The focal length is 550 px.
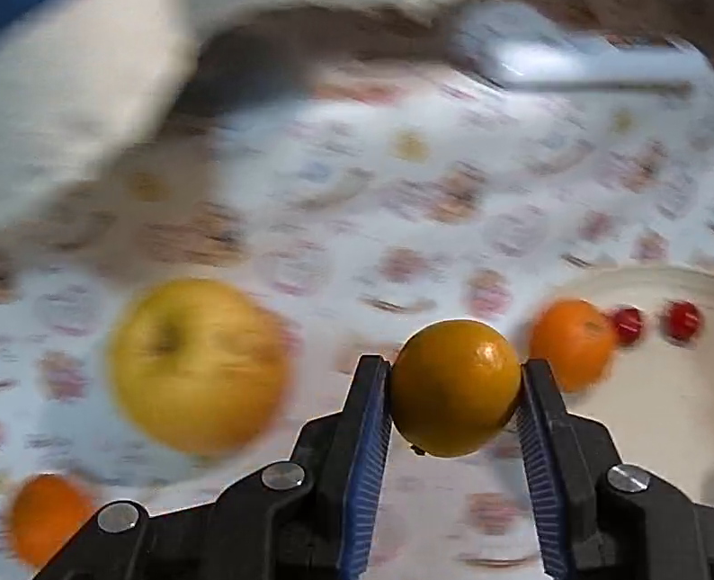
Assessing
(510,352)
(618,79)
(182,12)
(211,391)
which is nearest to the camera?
(510,352)

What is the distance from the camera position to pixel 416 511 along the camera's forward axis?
0.246 m

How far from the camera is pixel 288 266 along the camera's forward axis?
302 mm

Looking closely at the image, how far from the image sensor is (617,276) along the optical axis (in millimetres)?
327

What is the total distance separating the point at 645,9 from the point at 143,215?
39.6 cm

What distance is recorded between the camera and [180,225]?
0.880 ft

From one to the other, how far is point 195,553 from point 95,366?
0.262m

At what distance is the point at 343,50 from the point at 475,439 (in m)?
0.275

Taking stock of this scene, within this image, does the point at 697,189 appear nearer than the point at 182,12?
No

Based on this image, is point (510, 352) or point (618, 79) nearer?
point (510, 352)

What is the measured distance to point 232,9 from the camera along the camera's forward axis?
187mm

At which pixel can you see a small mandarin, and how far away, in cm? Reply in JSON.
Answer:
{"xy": [49, 518], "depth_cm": 21.1}

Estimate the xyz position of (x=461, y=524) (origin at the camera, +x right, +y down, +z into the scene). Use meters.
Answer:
(0.045, 0.110, 0.237)

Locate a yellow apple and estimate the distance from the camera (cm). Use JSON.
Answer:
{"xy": [197, 365], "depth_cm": 23.1}

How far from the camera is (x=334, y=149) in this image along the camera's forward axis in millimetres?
261

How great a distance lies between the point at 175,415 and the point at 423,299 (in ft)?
0.536

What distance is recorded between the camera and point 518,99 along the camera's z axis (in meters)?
0.265

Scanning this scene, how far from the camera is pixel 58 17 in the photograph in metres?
0.120

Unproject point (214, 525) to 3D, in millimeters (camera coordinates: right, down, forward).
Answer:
(-20, 32, 69)
